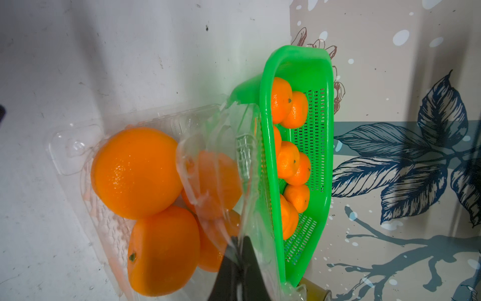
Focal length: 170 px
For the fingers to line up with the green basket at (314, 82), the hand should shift 158 millimetres right.
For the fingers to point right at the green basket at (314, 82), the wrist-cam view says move up.
